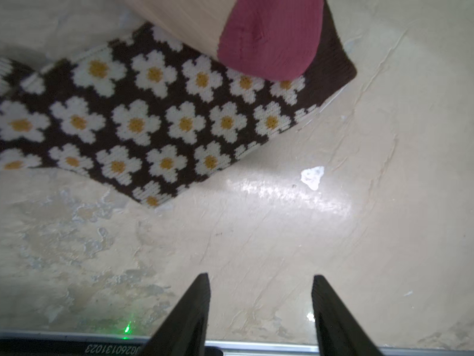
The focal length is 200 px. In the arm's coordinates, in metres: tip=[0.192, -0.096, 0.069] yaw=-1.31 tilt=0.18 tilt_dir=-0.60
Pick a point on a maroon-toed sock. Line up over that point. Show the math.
Maroon-toed sock: at (268, 40)
Where the gripper would land: (257, 219)
Offset right in the image ≈ 0.004 m
Offset up in the image ≈ 0.101 m
Image right, in the arm's axes = (cos(yaw), sin(yaw)) = (cos(-1.31), sin(-1.31)) = (0.258, -0.966)
Image up, in the arm's axes = (-sin(yaw), cos(yaw)) = (0.966, 0.258)
Move = offset right × image right + offset up × image up = 0.004 × (0.258, -0.966) + 0.101 × (0.966, 0.258) = (0.099, 0.022) m
Target = tip + move = (0.192, -0.096) + (0.099, 0.022) = (0.291, -0.074) m
Length of the move = √(0.099² + 0.022²) = 0.101 m
Lined up to begin with (within 0.02 m)? 0.101 ≥ 0.02, so no
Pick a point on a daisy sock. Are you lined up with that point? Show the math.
Daisy sock: at (145, 123)
Where the gripper would land: (257, 219)
Offset right in the image ≈ -0.056 m
Offset up in the image ≈ 0.068 m
Image right, in the arm's axes = (cos(yaw), sin(yaw)) = (cos(-1.31), sin(-1.31)) = (0.258, -0.966)
Image up, in the arm's axes = (-sin(yaw), cos(yaw)) = (0.966, 0.258)
Move = offset right × image right + offset up × image up = -0.056 × (0.258, -0.966) + 0.068 × (0.966, 0.258) = (0.051, 0.072) m
Target = tip + move = (0.192, -0.096) + (0.051, 0.072) = (0.243, -0.024) m
Length of the move = √(0.051² + 0.072²) = 0.088 m
Lined up (within 0.02 m)? 0.088 ≥ 0.02, so no
